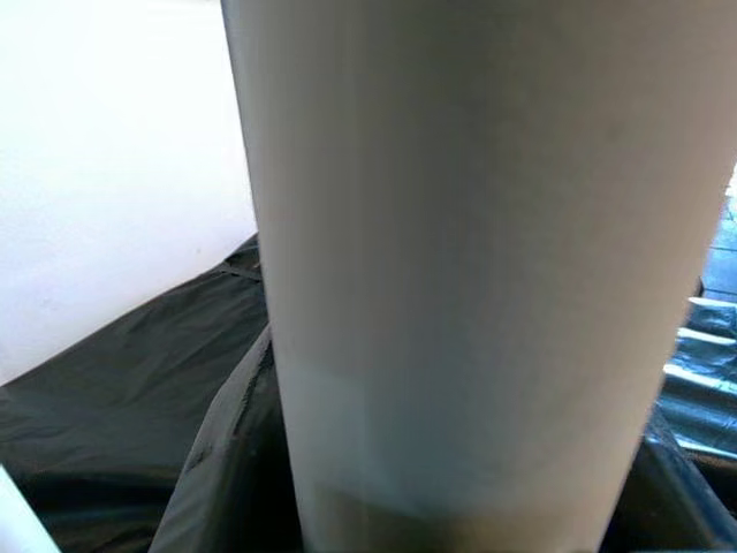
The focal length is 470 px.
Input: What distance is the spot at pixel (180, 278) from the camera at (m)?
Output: 0.62 meters
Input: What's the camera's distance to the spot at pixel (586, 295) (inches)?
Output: 2 inches
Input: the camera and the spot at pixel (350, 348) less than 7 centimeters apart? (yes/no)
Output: Yes
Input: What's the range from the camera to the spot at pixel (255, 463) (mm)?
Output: 60 millimeters
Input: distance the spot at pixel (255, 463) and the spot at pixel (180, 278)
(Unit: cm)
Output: 61 centimeters
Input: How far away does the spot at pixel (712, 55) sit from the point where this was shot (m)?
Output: 0.04 meters
